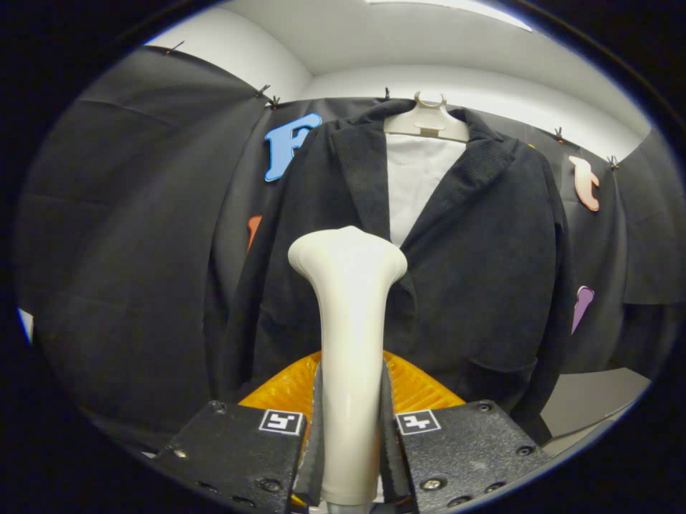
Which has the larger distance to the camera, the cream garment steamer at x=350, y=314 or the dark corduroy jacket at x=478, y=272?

dark corduroy jacket

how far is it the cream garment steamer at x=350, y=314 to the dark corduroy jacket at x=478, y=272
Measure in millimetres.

163

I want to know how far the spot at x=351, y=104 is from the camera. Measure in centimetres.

79.0

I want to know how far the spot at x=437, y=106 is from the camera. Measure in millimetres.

273

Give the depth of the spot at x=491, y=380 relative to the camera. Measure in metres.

0.170

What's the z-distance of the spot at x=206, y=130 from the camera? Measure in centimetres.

60.4

